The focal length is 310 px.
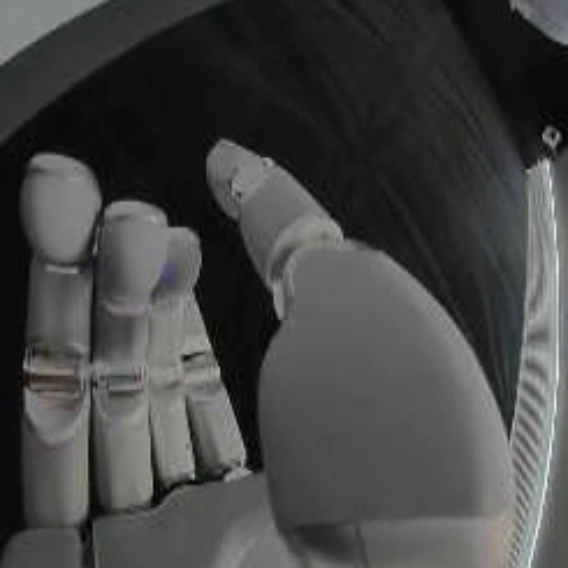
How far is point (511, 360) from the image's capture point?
149.9 centimetres

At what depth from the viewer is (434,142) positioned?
4.471ft

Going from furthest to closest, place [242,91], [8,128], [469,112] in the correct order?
1. [469,112]
2. [242,91]
3. [8,128]

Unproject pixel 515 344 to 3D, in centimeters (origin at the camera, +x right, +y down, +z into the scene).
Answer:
(137.8, 27.2, 156.6)

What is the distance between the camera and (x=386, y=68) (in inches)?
49.63

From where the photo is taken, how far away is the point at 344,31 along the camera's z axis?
1.144 metres

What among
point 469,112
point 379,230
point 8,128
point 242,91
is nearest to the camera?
point 8,128

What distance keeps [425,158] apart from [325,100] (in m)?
0.569

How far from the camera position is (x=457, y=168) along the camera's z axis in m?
1.462

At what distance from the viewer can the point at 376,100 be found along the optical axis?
1.154 metres

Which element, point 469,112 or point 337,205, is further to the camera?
point 469,112

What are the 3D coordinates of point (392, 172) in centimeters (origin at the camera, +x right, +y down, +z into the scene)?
(41.1, -33.2, 111.5)

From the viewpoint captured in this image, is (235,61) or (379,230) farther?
(379,230)

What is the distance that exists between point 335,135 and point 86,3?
0.900m

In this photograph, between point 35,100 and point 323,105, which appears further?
point 323,105

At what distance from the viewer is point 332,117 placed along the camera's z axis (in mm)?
986

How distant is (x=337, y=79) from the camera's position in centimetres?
104.3

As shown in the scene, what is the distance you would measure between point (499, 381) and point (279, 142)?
4.741 feet

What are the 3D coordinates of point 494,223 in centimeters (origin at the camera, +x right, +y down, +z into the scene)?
(126.4, -29.0, 163.5)

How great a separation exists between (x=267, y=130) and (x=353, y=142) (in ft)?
1.125

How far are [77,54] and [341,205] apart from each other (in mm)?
817

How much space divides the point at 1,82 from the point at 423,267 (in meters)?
1.215

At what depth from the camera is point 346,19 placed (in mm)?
1181
